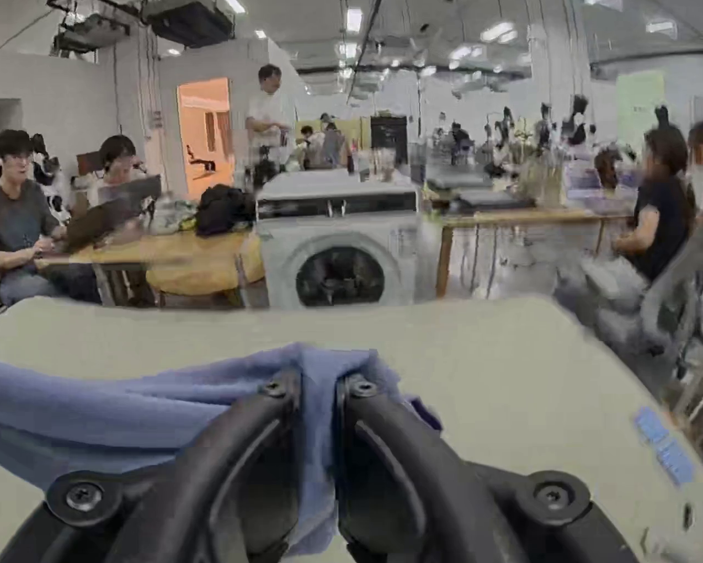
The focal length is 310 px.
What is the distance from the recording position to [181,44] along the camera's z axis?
3.931 metres

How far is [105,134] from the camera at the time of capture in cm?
400.1

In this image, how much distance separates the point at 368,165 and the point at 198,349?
0.864 metres

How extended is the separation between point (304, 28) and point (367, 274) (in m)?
7.619

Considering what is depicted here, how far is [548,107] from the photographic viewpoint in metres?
3.713

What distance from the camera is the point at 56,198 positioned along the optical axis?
2.386 m

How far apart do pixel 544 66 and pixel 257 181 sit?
5.734 metres

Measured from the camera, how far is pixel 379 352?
2.405ft

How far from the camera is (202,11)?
3.176 meters

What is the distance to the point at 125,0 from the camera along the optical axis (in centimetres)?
219.5

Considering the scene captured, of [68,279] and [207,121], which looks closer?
[68,279]

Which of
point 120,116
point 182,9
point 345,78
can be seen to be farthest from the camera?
point 345,78

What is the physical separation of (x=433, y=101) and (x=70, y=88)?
7960mm

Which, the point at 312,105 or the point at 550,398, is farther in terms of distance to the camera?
the point at 312,105

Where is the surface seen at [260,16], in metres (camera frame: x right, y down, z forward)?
(-2.009, -6.140, 5.317)

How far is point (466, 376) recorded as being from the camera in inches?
24.98

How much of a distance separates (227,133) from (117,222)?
506.5 cm

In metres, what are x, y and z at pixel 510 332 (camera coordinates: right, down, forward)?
(0.416, 0.141, 0.763)

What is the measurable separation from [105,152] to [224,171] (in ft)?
15.251

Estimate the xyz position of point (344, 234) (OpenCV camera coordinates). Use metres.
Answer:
(-0.026, -0.167, 1.120)

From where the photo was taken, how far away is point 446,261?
1.236 metres

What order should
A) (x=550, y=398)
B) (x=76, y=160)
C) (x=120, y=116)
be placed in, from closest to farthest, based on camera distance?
(x=550, y=398)
(x=76, y=160)
(x=120, y=116)

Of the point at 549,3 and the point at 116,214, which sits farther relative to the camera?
the point at 549,3
